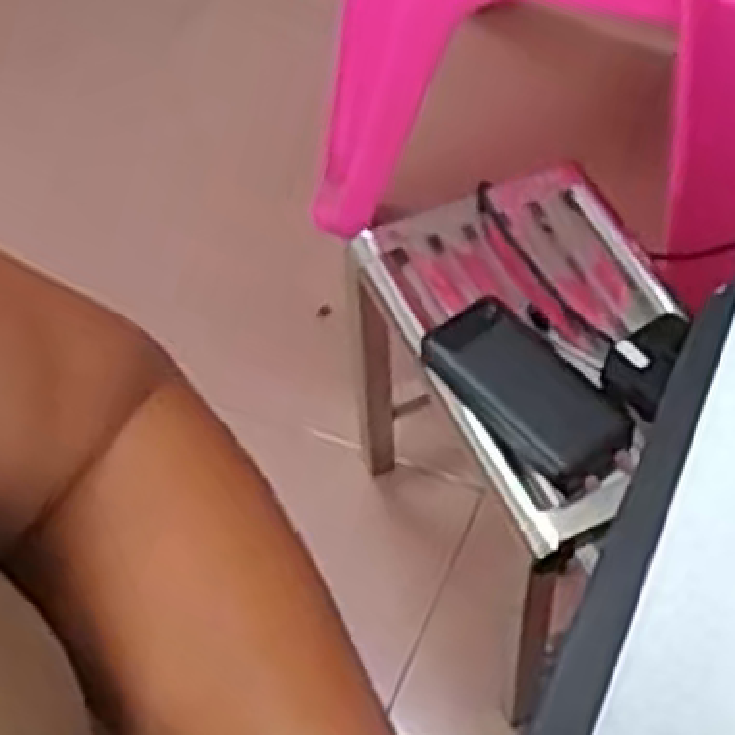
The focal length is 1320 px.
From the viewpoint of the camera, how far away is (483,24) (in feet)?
5.46

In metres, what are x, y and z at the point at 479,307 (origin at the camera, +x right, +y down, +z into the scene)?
(0.084, -0.044, 0.980)

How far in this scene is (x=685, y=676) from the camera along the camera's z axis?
0.35 metres

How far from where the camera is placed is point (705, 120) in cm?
111.4

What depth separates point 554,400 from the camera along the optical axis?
92.4cm

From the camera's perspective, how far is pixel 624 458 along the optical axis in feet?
3.00

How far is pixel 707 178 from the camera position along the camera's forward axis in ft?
3.75

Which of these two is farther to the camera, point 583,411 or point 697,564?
point 583,411

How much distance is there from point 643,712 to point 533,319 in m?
0.63

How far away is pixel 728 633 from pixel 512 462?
557mm

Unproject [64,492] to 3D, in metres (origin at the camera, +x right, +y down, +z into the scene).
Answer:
(-0.076, 0.032, 0.346)

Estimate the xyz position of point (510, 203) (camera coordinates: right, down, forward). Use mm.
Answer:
(117, -133, 1074)

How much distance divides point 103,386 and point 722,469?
7.00 inches

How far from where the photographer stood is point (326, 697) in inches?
13.16

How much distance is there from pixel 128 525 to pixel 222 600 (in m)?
0.03

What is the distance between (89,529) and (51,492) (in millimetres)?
13

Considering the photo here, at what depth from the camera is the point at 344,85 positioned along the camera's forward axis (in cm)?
140.7

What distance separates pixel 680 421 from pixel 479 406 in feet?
0.47

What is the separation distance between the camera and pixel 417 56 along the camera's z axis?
4.343ft
